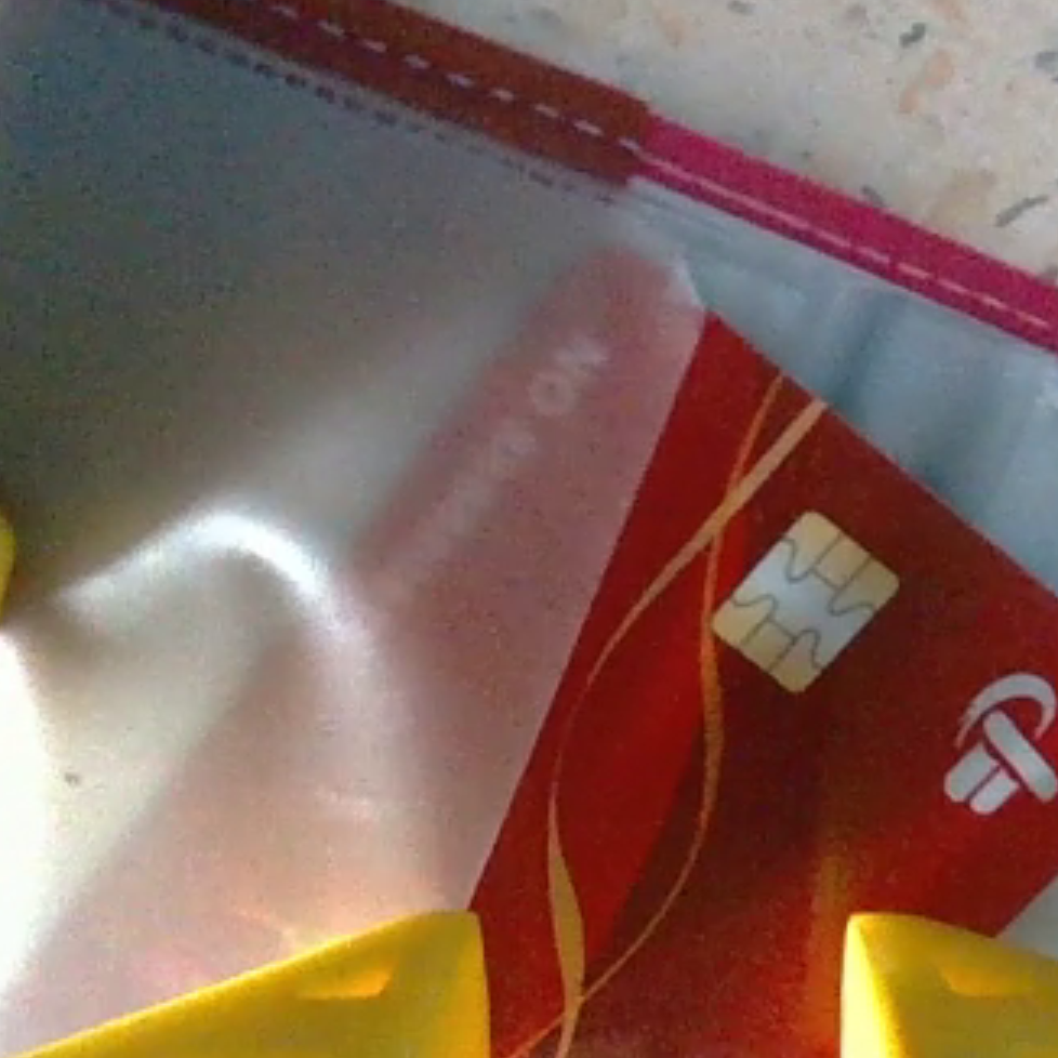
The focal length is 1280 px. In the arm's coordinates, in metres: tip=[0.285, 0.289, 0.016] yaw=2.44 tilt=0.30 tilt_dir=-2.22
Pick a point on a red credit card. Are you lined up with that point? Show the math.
Red credit card: at (829, 712)
Where the gripper would land: (663, 965)
Gap right in the picture ≈ 0.012 m
Gap up in the picture ≈ 0.020 m
Picture right, in the arm's axes = (cos(yaw), sin(yaw)) = (cos(2.44), sin(2.44)) = (-0.764, 0.645)
Picture up, in the arm's axes = (-sin(yaw), cos(yaw)) = (-0.645, -0.764)
Move = gap right × picture right + gap up × picture up = 0.012 × (-0.764, 0.645) + 0.020 × (-0.645, -0.764) = (-0.022, -0.008) m
Target = tip + move = (0.285, 0.289) + (-0.022, -0.008) = (0.263, 0.281) m
Length of the move = √((-0.022)² + (-0.008)²) = 0.023 m
Lined up (within 0.02 m)? 0.023 ≥ 0.02, so no
